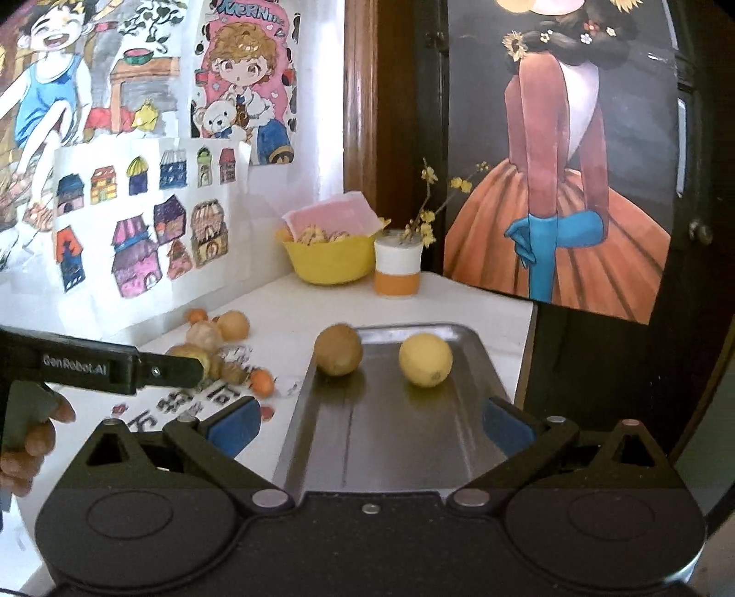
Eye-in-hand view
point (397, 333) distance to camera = 46 cm
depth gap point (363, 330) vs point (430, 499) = 41 cm
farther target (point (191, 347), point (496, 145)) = point (496, 145)
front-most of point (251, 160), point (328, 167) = point (251, 160)
